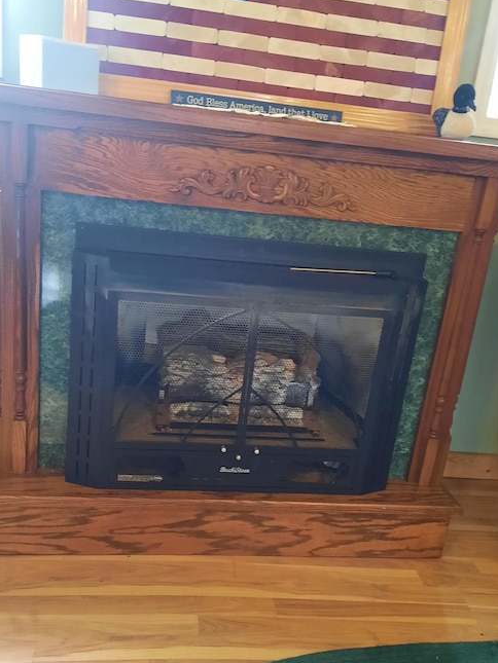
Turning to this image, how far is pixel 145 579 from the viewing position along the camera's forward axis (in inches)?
57.8

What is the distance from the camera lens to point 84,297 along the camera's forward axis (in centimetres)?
139

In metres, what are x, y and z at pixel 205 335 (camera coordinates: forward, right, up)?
(1.50, -0.10, -0.01)

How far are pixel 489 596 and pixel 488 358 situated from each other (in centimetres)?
73

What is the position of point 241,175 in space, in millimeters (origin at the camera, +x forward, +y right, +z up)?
(1372, -17, 343)

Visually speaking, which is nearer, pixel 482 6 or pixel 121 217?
pixel 121 217

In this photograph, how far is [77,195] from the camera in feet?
4.49

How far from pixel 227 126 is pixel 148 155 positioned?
0.59ft

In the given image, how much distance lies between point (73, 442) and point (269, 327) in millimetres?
542

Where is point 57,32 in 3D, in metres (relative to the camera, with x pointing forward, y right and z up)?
(1.55, -0.48, 0.74)

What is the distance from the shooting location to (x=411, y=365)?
159 cm

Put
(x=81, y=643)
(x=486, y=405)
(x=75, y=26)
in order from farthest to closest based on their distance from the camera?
(x=486, y=405) → (x=75, y=26) → (x=81, y=643)

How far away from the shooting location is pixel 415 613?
4.83 feet

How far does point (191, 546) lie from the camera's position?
1.57 m

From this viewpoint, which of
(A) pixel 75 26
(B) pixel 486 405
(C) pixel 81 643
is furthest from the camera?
(B) pixel 486 405

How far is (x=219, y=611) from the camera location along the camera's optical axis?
4.59 feet

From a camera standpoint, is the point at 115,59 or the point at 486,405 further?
the point at 486,405

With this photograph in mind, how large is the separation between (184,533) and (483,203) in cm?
107

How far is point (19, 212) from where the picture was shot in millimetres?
1340

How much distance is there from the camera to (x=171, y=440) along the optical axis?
60.8 inches

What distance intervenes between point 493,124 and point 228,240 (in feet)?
2.93

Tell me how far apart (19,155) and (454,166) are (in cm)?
95
